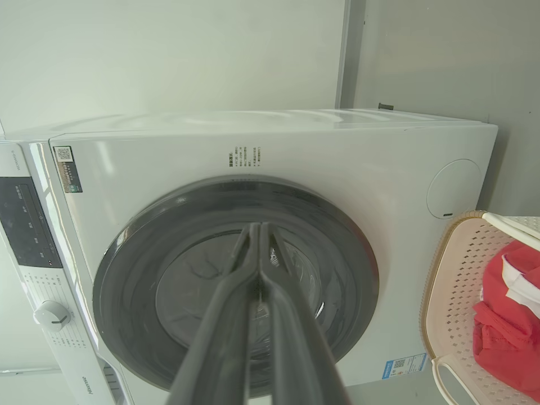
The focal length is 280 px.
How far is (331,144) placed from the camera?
41.3 centimetres

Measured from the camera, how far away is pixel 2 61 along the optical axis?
81.7 cm

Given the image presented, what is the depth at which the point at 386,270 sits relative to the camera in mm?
492

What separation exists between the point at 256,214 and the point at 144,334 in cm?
29.8

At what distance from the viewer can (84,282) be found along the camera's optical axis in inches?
16.80

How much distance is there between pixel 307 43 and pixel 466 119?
57.6 centimetres

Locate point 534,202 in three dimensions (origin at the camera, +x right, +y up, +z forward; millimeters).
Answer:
(379, 1, 382)

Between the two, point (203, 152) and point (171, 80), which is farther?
point (171, 80)

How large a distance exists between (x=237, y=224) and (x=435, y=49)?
0.556m

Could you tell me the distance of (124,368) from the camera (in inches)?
19.80

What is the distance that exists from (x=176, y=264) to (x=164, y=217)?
0.087 m

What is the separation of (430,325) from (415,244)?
0.139 meters

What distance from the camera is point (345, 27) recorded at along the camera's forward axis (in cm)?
90.4

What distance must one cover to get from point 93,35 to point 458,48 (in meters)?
0.943

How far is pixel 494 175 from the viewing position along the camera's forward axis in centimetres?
45.2

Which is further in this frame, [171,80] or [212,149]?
[171,80]

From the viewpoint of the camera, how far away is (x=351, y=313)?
47.2cm

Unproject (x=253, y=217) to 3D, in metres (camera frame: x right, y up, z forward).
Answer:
(-0.024, -0.022, 0.400)

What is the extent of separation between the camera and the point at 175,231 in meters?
0.410

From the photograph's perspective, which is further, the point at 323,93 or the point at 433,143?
the point at 323,93

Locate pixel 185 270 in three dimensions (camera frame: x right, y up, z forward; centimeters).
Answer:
(-14.0, -11.4, 45.3)
